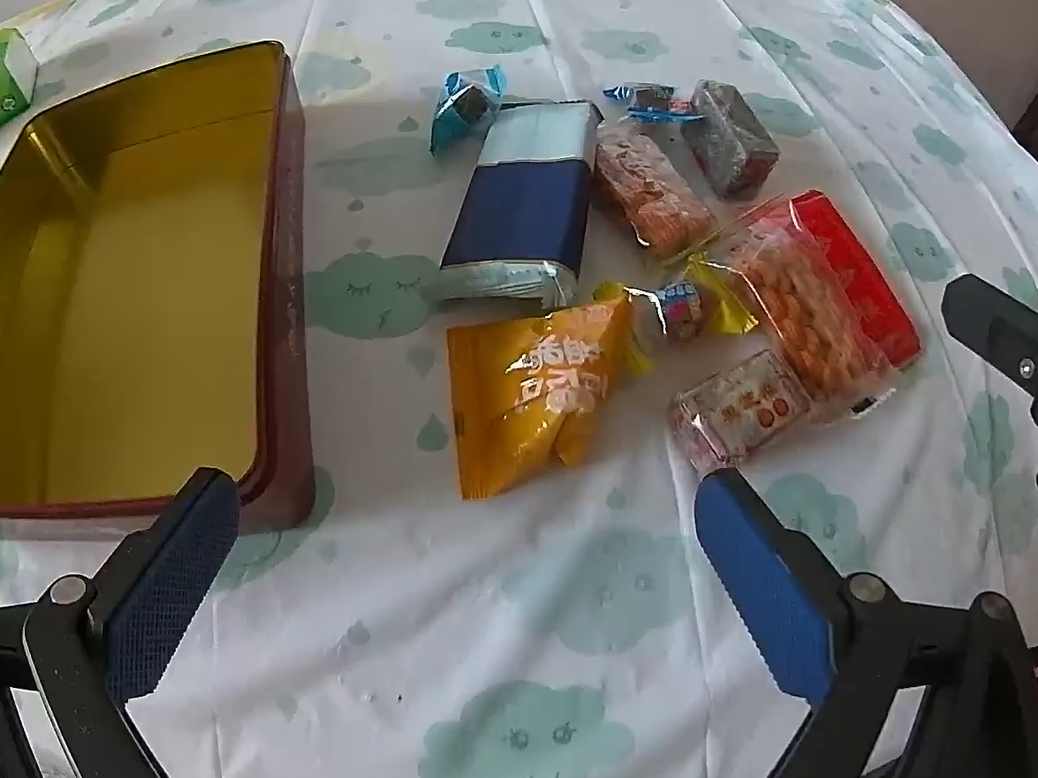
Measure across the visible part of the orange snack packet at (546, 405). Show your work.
Actual size ≈ 5.2 cm
Edge pixels: (529, 318), (557, 461)
Apparent size = √((557 − 529)² + (461 − 318)²) = 146 px
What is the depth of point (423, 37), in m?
0.34
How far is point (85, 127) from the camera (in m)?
0.26
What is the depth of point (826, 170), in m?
0.27
